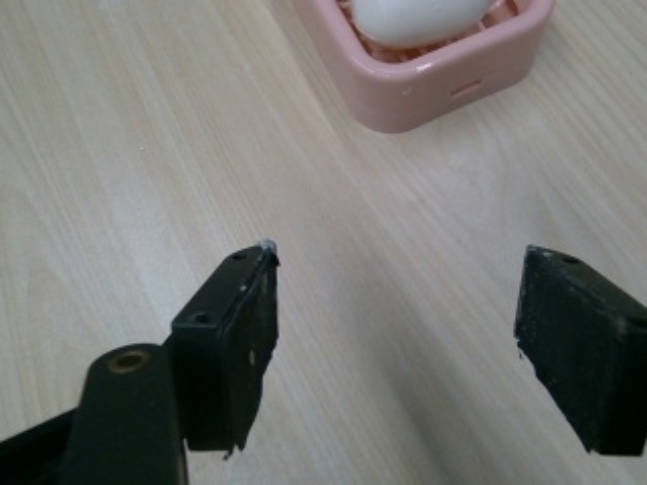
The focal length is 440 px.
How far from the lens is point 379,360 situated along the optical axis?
15.9cm

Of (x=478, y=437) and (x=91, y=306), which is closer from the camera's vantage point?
(x=478, y=437)

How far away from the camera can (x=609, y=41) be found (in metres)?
0.18

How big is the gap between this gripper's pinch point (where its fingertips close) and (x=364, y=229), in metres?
0.06

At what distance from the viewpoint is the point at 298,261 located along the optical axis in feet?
0.57

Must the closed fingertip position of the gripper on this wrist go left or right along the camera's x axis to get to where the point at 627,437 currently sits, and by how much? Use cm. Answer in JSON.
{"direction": "right", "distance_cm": 3.3}

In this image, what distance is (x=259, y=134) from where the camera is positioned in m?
0.19

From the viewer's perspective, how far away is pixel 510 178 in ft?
0.56

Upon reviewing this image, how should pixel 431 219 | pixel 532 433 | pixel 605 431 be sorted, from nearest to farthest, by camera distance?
pixel 605 431
pixel 532 433
pixel 431 219

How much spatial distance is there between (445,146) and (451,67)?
0.107ft

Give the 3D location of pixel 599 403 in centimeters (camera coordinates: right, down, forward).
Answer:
(4.5, 2.6, 6.9)

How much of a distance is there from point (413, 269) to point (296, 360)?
5.5 cm

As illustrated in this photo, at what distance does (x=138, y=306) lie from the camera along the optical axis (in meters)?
0.18

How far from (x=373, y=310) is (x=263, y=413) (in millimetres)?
54

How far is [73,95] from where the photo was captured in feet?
0.69

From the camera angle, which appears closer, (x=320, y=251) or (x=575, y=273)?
(x=575, y=273)

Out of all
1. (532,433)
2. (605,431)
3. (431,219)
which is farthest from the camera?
(431,219)

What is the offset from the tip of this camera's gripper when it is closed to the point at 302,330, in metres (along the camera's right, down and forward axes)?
(-0.025, 0.026, 0.054)

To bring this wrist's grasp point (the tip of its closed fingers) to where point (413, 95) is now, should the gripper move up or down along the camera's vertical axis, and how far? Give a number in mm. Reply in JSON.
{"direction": "up", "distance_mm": 62}

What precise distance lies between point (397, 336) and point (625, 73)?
150 mm

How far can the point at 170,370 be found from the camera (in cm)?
6.6

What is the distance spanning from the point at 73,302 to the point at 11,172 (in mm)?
70

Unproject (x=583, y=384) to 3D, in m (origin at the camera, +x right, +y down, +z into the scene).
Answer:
(0.045, 0.025, 0.073)

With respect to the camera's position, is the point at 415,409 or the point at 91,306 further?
the point at 91,306

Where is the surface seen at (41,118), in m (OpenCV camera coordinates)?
(-0.128, -0.057, 0.208)

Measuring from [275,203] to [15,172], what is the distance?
4.66 inches

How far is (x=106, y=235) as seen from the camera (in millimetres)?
187
